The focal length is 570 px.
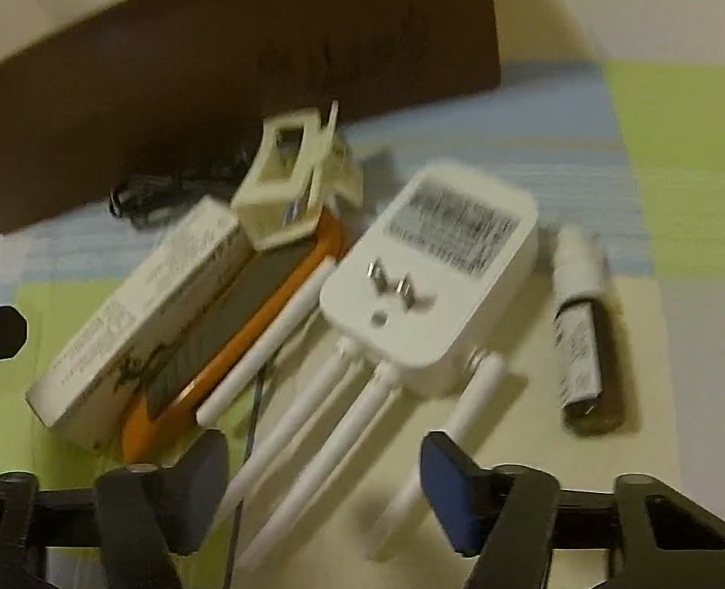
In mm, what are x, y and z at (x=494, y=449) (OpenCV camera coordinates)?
(51, 58, 209)

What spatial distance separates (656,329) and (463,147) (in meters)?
0.13

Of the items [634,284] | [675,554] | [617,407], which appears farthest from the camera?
[634,284]

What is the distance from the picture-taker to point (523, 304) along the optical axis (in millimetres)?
236

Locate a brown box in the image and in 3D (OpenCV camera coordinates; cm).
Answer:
(210,43), at (-7.2, -12.2, 25.2)

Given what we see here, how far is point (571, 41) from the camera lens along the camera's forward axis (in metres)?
0.31

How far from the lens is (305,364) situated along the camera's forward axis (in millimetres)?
246

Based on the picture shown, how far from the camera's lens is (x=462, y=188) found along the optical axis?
0.757 ft

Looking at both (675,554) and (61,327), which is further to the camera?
(61,327)

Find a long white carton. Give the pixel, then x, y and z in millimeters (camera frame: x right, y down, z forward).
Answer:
(147,312), at (-91, 7, 233)

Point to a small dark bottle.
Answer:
(582, 334)

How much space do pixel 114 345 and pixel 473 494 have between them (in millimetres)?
181

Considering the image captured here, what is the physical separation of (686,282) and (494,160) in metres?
0.11

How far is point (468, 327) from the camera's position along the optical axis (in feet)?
0.67

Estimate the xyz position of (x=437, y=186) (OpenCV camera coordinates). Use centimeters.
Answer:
(3.1, -4.5, 23.4)

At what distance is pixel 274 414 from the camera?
0.24 m

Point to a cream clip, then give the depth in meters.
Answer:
(293, 181), 0.246 meters

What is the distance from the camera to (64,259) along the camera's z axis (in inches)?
12.52

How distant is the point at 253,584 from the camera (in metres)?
0.20

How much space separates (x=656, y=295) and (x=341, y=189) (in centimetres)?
15.0

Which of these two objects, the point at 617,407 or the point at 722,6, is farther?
the point at 722,6
